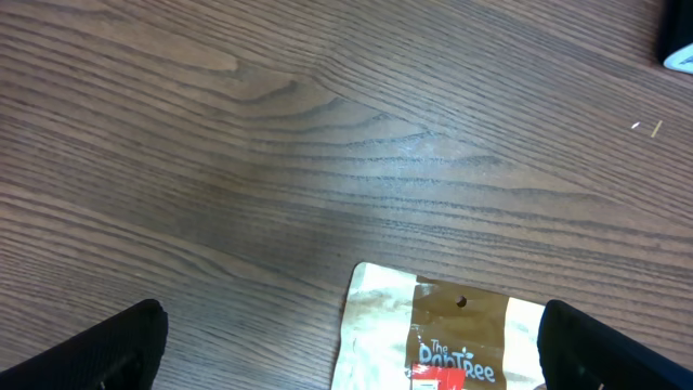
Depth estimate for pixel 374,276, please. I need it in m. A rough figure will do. About 0.24 m.
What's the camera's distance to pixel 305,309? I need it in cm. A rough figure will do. About 24 cm.
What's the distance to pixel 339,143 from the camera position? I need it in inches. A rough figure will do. About 9 in.
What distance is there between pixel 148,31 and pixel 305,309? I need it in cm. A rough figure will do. About 21 cm.
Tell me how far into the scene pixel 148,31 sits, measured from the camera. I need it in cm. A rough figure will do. About 22 cm.
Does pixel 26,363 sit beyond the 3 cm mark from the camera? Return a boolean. True
